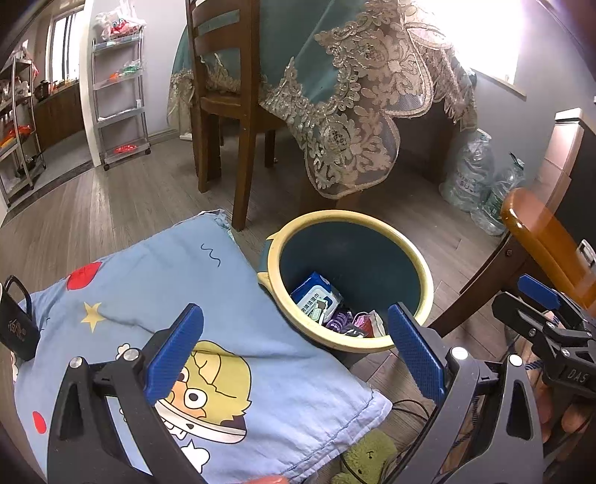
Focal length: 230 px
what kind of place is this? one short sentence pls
It's a room in a home with a grey wood-look floor.

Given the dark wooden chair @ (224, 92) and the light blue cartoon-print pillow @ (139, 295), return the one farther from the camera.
The dark wooden chair.

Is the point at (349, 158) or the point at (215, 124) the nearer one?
The point at (349, 158).

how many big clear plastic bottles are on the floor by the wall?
two bottles

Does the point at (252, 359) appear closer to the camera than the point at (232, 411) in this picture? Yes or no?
No.

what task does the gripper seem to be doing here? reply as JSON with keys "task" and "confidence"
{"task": "handling small items in or around a round open bin", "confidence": "low"}

